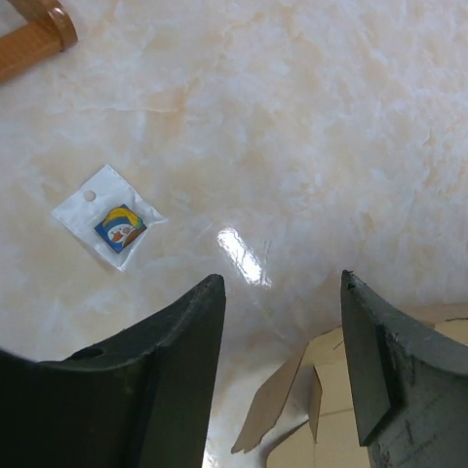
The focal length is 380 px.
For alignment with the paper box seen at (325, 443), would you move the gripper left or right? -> right
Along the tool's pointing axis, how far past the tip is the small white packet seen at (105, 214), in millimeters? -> 100
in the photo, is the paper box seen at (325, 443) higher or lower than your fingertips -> lower
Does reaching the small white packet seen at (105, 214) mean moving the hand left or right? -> left
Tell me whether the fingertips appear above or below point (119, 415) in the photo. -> above
